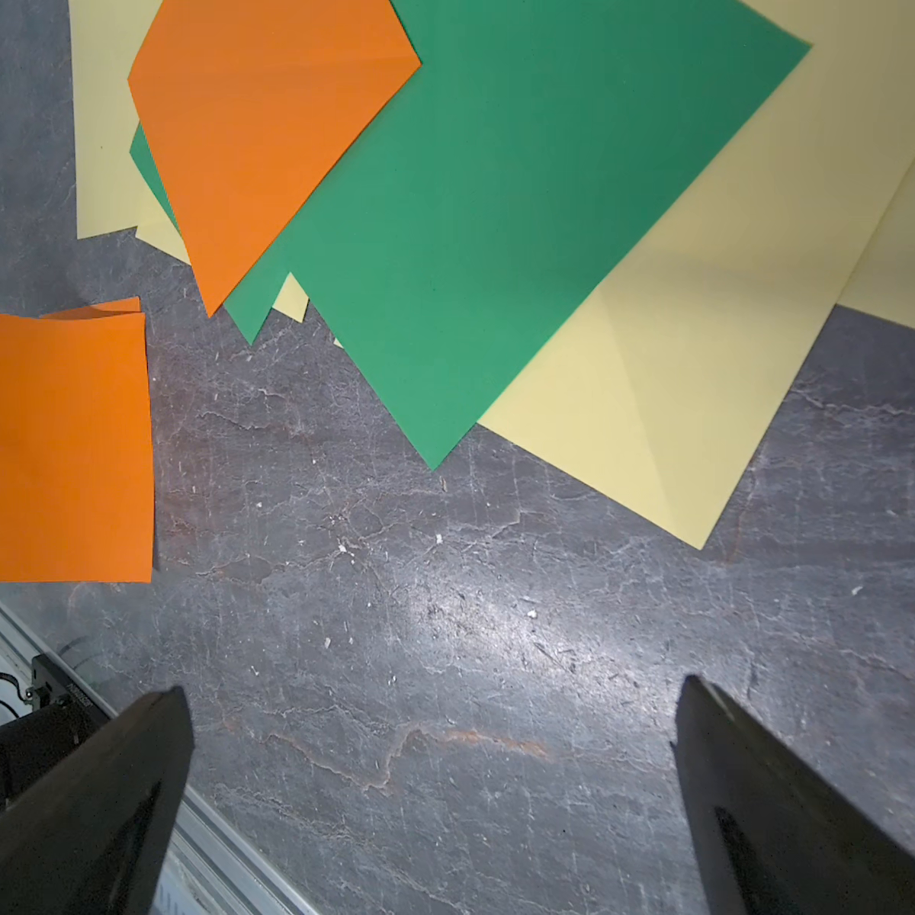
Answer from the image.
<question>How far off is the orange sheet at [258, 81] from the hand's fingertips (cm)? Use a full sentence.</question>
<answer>The Euclidean distance from the gripper fingertips to the orange sheet at [258, 81] is 32.8 centimetres.</answer>
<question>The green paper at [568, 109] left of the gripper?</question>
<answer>no</answer>
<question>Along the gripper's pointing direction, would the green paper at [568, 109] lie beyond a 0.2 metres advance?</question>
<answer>no</answer>
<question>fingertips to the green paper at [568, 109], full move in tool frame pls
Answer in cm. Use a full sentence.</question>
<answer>The fingertips will meet the green paper at [568, 109] after a gripper-frame move of 5.4 centimetres right, 10.7 centimetres up and 16.7 centimetres forward.</answer>
